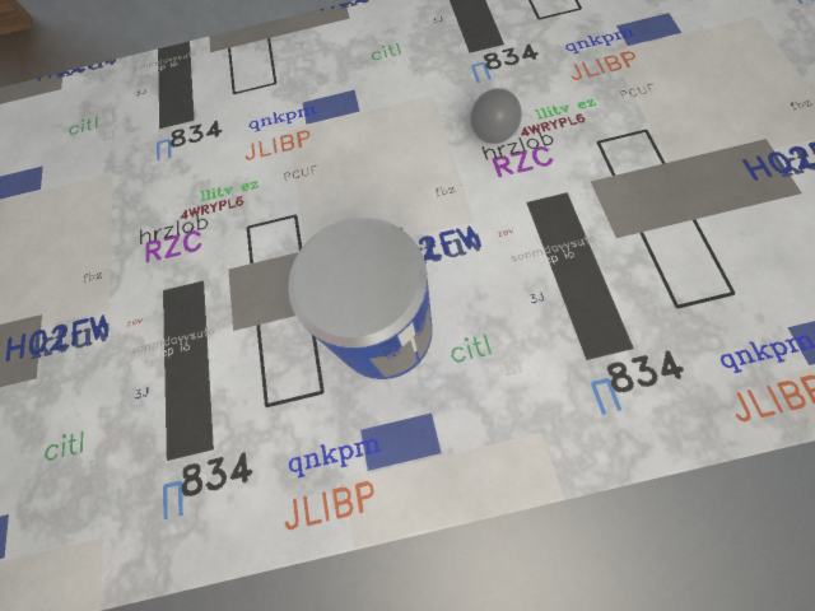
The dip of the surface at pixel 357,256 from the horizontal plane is 0°.
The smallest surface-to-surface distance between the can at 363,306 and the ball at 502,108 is 0.145 m.
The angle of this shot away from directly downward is 20°.
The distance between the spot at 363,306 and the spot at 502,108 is 0.220 m.
